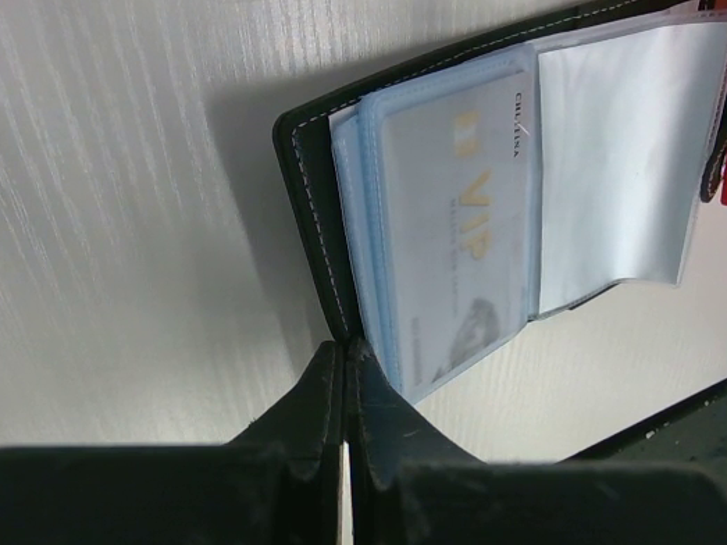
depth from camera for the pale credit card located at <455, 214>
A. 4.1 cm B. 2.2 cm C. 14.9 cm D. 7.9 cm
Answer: C
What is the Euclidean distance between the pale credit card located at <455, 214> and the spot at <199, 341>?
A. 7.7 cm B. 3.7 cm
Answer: A
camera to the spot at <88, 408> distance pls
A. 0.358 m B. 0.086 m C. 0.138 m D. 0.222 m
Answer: C
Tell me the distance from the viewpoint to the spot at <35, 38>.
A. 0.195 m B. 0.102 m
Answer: B
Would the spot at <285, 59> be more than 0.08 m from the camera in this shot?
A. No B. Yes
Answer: B
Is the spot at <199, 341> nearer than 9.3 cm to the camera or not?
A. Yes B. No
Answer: B
